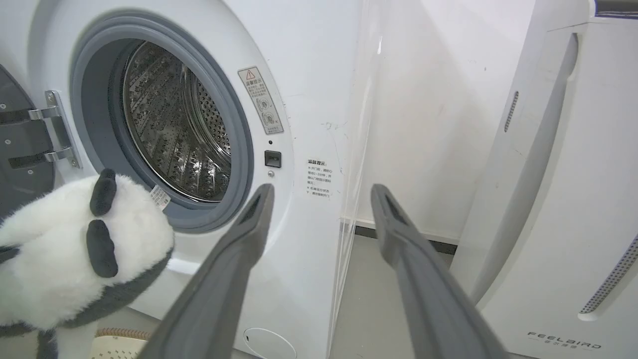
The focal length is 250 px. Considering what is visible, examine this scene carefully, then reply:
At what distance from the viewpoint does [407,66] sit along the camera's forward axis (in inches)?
26.38

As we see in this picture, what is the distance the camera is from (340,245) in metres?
0.355

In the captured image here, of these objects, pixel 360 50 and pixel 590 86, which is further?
pixel 590 86

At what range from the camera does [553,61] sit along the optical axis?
0.363 meters

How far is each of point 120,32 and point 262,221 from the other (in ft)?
1.256

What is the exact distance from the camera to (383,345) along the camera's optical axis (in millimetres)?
581

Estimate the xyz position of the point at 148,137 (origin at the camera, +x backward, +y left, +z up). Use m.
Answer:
(-0.534, 0.374, 0.088)

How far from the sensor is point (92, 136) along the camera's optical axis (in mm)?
419

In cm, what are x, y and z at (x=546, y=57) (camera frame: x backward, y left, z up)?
(-38.1, -37.1, 19.5)

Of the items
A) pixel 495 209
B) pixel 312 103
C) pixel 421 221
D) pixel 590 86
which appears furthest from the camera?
pixel 421 221

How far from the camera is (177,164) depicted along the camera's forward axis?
579 mm

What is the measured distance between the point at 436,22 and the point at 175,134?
709mm

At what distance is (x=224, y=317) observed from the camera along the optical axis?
0.063 metres

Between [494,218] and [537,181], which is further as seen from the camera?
[494,218]

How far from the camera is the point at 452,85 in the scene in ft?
2.154

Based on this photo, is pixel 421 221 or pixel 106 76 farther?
pixel 421 221

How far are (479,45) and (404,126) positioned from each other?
0.268 metres

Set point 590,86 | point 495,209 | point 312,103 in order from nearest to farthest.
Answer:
point 312,103
point 590,86
point 495,209

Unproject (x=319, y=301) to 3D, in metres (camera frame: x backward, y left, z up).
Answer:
(-0.388, -0.003, -0.197)

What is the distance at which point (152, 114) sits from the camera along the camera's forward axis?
53.6cm

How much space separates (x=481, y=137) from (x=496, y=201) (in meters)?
0.266

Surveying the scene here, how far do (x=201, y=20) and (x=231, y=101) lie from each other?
0.095 meters

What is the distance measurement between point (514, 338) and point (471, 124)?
0.531 meters
